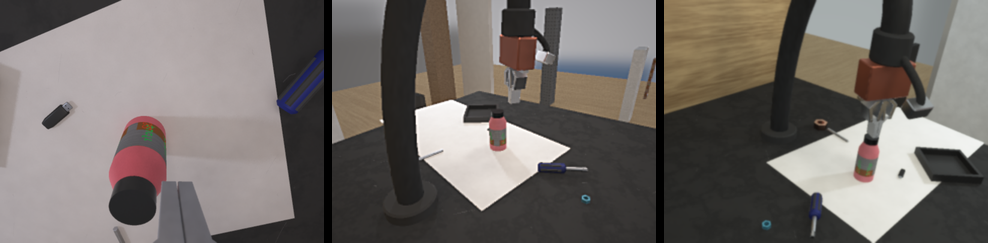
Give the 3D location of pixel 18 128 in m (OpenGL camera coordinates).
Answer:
(-0.151, -0.008, -0.225)

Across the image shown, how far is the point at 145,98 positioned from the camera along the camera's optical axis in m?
0.21

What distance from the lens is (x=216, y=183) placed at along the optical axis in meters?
0.25

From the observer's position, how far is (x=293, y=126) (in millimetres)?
222

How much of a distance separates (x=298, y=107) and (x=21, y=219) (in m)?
0.34

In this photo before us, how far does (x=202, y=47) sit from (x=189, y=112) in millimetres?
61

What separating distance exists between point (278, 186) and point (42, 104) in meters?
0.27

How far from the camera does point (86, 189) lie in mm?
257

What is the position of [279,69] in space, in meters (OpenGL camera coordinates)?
(0.105, 0.046, -0.200)

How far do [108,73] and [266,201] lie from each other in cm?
22.8

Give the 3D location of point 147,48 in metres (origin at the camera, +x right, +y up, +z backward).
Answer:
(-0.013, 0.064, -0.192)

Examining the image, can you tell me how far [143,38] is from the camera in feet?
0.62

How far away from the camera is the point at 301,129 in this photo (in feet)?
0.73

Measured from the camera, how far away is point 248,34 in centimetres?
18.7

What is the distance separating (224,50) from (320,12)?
7.9 centimetres

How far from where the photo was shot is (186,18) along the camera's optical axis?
0.597ft

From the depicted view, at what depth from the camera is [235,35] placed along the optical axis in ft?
0.61
